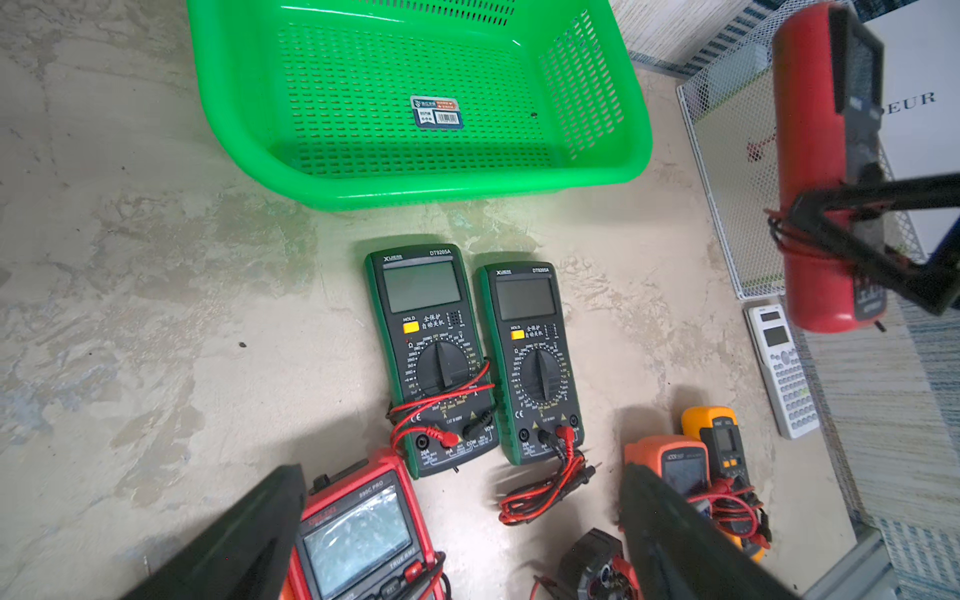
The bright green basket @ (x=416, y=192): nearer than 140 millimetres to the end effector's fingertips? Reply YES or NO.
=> NO.
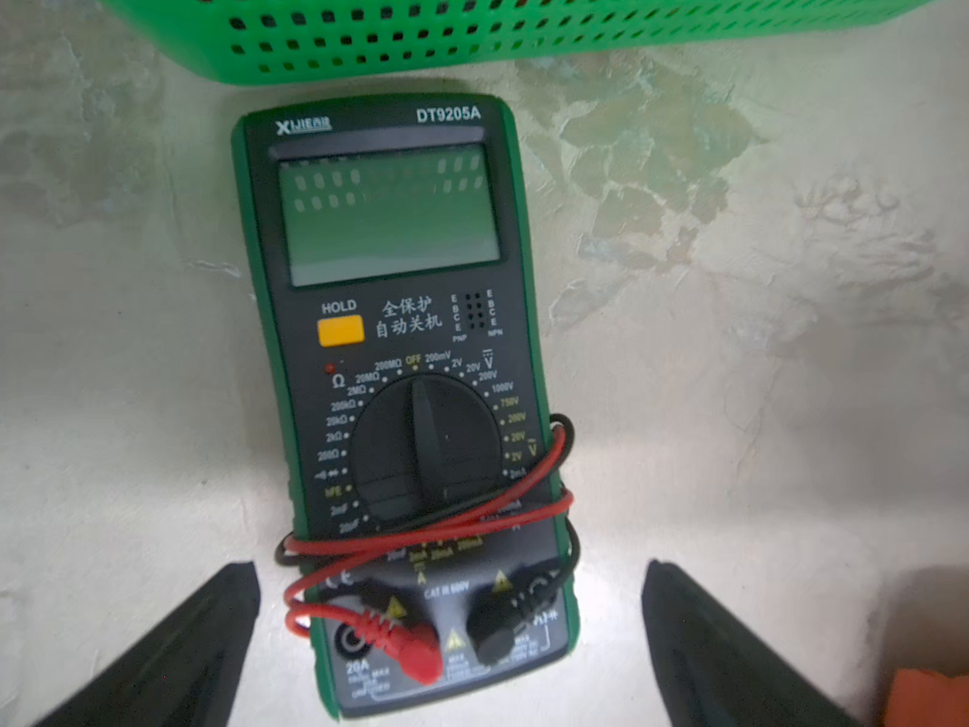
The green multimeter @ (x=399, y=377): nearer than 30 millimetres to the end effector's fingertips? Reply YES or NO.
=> NO.
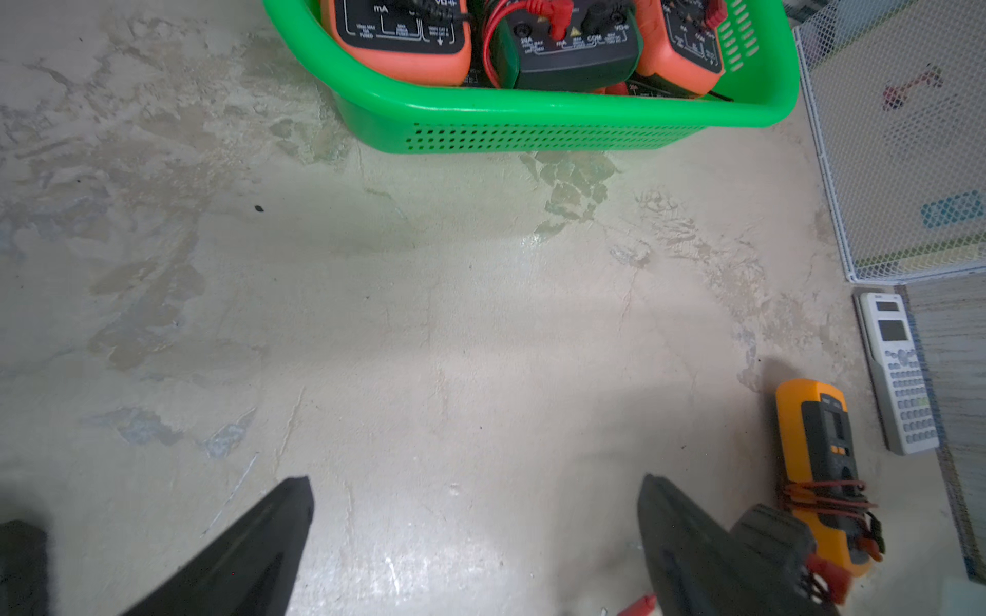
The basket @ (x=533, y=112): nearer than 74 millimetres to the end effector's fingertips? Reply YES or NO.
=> NO.
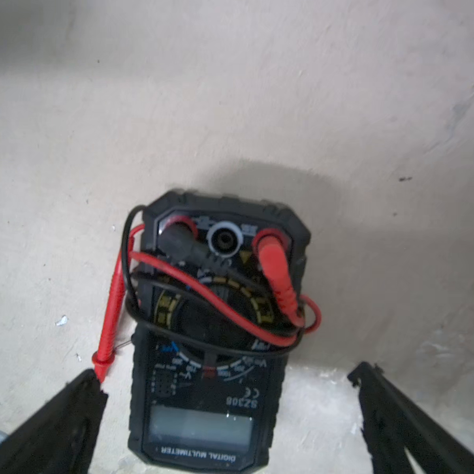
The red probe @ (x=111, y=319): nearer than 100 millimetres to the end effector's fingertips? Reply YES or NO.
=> YES.
